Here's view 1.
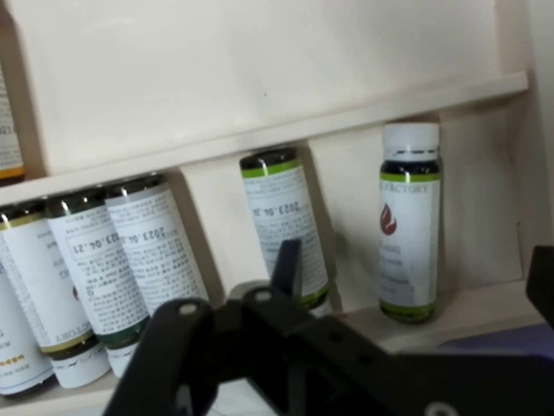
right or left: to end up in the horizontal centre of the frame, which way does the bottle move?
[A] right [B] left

B

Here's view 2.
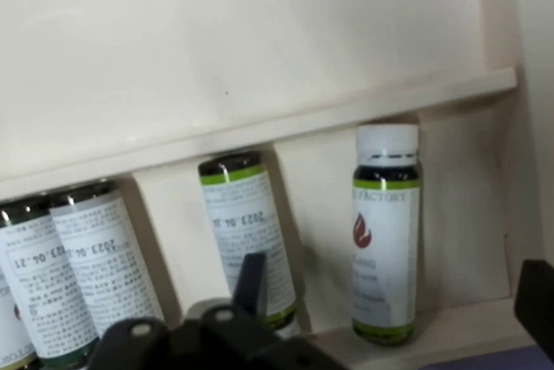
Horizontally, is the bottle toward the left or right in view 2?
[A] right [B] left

A

